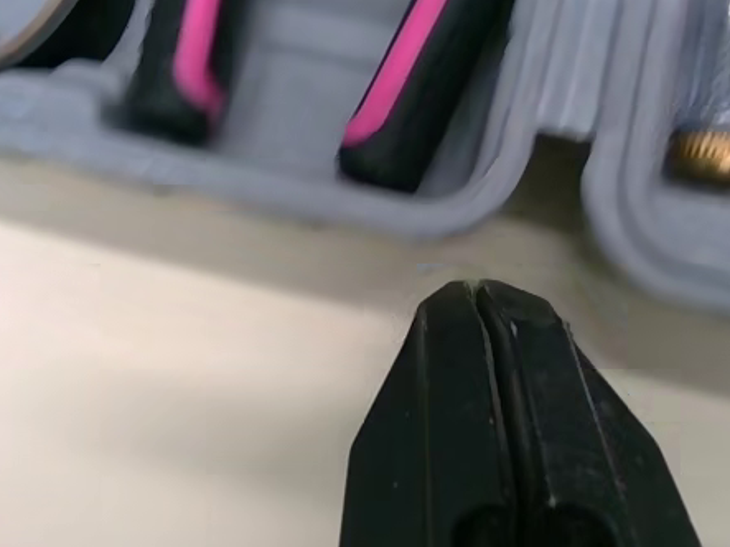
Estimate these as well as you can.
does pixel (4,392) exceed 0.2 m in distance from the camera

no

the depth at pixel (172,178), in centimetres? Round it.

approximately 9 cm

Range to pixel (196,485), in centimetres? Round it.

approximately 10 cm

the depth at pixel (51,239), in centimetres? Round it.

approximately 11 cm

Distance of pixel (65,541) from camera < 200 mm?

yes

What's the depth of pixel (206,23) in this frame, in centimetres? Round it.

approximately 10 cm

